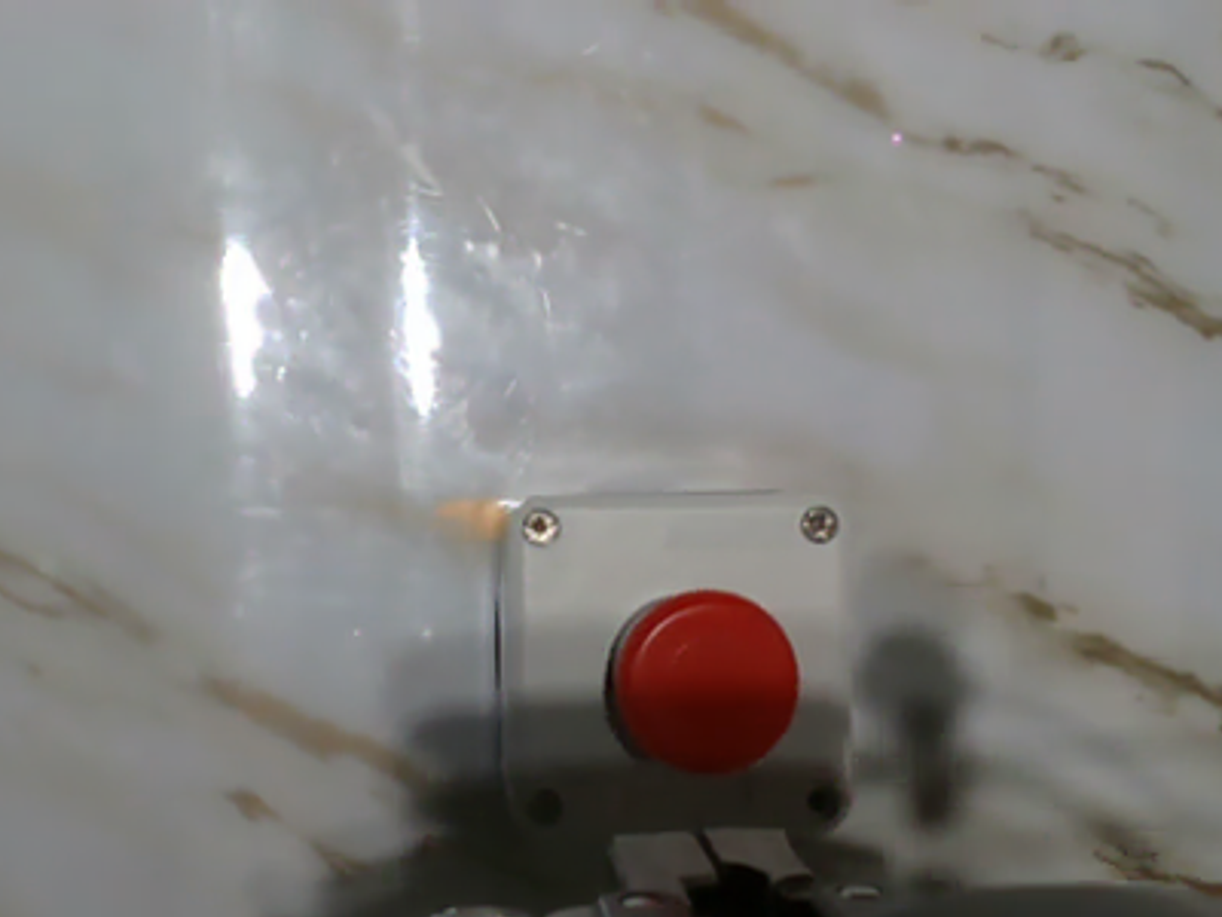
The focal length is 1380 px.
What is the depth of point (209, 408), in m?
0.352
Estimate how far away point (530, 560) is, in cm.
28.8
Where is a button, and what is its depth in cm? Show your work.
Position in the image: (704, 677)
Edges: (609, 681), (798, 681)
Span in pixels = 798 − 609 = 189 px
Actual span ≈ 3.6 cm
Depth = focal length × actual span / span in pixels = 1380 × 3.6 / 189 = 26.3 cm
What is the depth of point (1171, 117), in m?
0.357
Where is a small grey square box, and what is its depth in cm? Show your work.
Position in the image: (603, 551)
Edges: (499, 665), (847, 660)
Span in pixels = √((847 − 499)² + (665 − 660)²) = 348 px
Actual span ≈ 7.2 cm
Depth = focal length × actual span / span in pixels = 1380 × 7.2 / 348 = 28.6 cm
